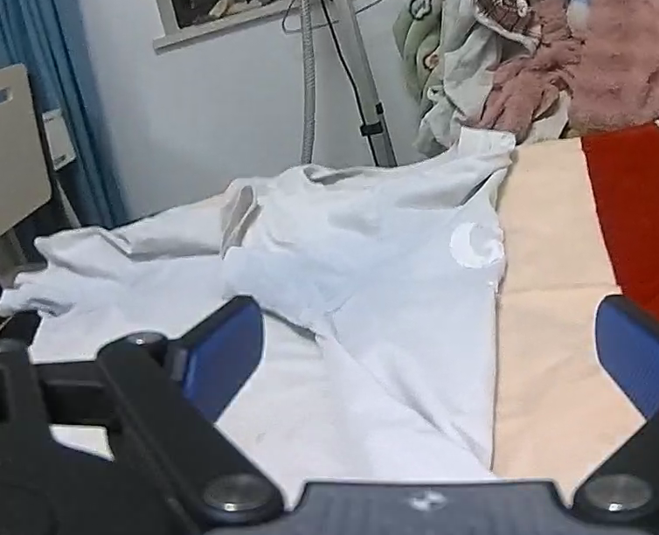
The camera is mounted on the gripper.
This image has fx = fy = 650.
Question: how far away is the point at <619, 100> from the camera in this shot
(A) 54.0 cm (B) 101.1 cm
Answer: B

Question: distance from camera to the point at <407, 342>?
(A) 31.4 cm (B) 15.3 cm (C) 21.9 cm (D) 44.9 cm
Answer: D

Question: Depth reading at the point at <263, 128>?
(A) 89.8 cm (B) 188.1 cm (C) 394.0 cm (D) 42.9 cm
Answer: B

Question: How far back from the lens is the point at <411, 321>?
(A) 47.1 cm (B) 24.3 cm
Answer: A

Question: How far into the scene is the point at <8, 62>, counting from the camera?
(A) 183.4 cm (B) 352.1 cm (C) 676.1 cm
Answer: A

